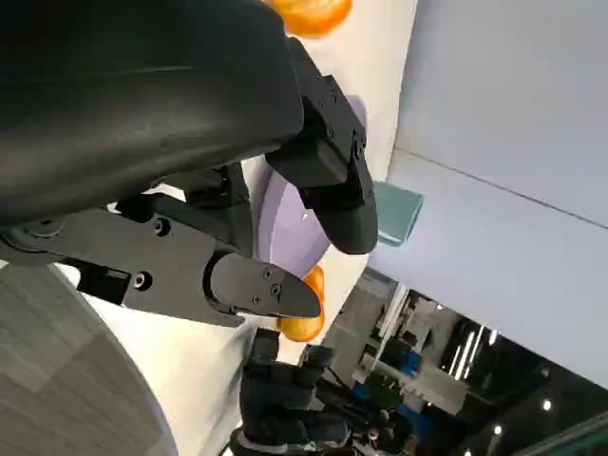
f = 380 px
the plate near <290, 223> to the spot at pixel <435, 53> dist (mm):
356
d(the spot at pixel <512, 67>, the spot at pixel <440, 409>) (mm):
4874
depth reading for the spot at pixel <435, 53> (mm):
542
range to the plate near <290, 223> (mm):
396
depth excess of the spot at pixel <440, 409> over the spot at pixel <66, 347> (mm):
3448
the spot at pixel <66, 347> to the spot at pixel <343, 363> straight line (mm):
4228
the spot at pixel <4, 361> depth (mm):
903
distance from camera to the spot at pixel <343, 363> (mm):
4882
